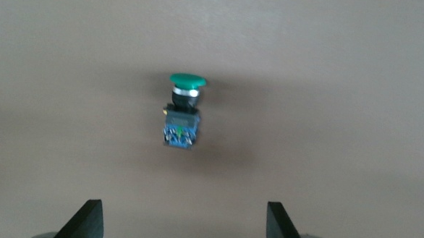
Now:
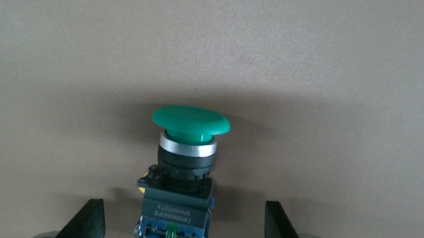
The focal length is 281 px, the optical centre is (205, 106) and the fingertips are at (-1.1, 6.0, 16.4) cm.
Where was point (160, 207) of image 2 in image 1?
[173, 119]
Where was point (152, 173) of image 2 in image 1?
[169, 106]
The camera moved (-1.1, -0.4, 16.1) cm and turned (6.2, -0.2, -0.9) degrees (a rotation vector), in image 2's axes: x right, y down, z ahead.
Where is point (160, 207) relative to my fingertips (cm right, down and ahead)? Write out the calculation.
Match in image 1: (173, 119)
Lens distortion: small
Corrected for the turn = (173, 119) rotated by (-6.2, 0.2, 0.9) degrees = (173, 149)
Shift in y = 149 − 207 = -58 px
Pixels from centre = 149 − 106 = 43 px
Depth = (focal length × move down − pixels from centre × move ahead) / shift = (281 × (-0.4) − 43 × 16.1) / (-58) = (-112.4 − 692.3) / (-58) = -804.7 / (-58) = 13.9 cm
Right of the camera = (x − centre x) × depth / focal length = (160 − 205) × 13.9 / 281 = -2.2 cm
Down from the camera = (y − centre y) × depth / focal length = (207 − 106) × 13.9 / 281 = 5.0 cm
From the fingertips = (right, down, depth) − fingertips = (-2.2, 5.0, 13.9) − (-1.1, 6.0, 16.4) = (-1.1, -1.0, -2.5) cm
Is that point where the fingertips would close? maybe
